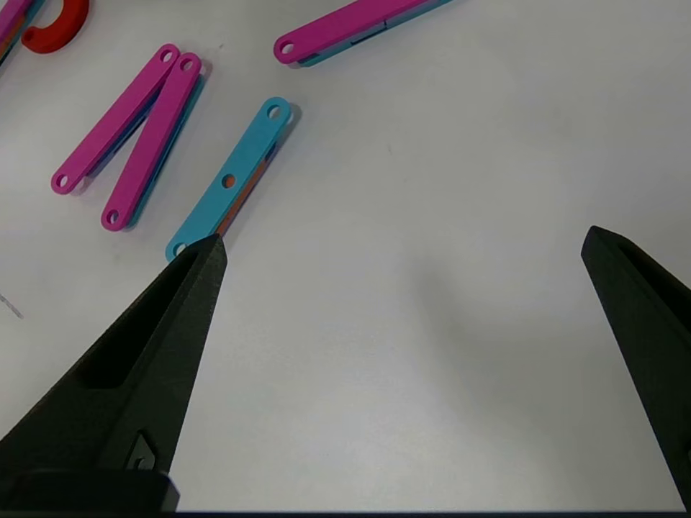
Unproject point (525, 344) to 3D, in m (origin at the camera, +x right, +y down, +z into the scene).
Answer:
(0.086, 0.041, 0.218)

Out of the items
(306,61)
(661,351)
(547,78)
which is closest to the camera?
(661,351)

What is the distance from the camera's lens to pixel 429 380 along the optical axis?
0.748 ft

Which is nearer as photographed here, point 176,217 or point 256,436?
point 256,436

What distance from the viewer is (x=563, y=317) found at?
216mm

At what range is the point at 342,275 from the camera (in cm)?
25.7

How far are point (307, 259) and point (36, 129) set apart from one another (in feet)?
0.85

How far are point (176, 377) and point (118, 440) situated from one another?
0.02 meters

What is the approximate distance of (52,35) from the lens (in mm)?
380

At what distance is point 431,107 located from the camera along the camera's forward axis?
0.873ft

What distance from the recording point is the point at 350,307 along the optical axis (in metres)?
0.25

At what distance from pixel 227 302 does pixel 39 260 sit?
15.8 cm

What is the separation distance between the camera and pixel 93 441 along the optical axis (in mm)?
69

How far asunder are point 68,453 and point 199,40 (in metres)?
0.33

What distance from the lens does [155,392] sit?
0.279ft

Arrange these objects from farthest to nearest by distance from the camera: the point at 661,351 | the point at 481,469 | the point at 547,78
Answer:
the point at 547,78, the point at 481,469, the point at 661,351

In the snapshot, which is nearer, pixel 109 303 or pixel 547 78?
pixel 547 78

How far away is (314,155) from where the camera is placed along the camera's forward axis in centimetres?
28.3

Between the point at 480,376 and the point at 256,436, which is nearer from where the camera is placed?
the point at 480,376

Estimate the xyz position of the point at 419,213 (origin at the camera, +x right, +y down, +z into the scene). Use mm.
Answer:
(41, -25, 252)

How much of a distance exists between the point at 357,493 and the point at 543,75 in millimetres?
238

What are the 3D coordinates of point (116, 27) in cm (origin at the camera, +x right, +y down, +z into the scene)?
(-17.5, -17.7, 36.8)

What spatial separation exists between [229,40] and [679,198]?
0.955 feet
